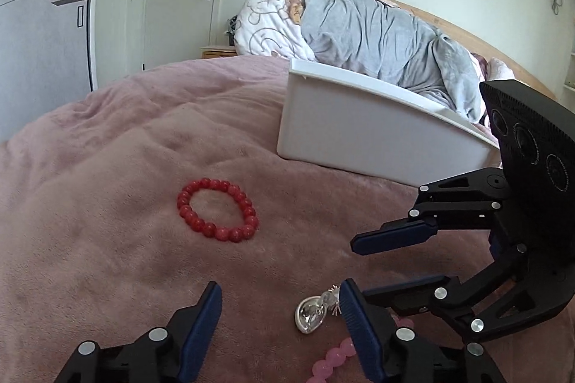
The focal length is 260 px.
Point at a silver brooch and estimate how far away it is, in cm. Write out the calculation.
Location: (313, 312)
Opposite edges: (310, 296), (325, 317)
Span in pixels = √((325 − 310)² + (317 − 296)²) = 26 px
Actual span ≈ 1.6 cm
Depth = focal length × actual span / span in pixels = 260 × 1.6 / 26 = 16.0 cm
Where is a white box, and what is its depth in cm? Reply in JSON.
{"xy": [375, 143], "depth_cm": 25.3}
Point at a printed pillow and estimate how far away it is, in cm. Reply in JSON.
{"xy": [267, 26], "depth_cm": 78.7}
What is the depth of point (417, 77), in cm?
79.0
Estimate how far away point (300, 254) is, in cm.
18.2
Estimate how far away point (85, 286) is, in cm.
11.5
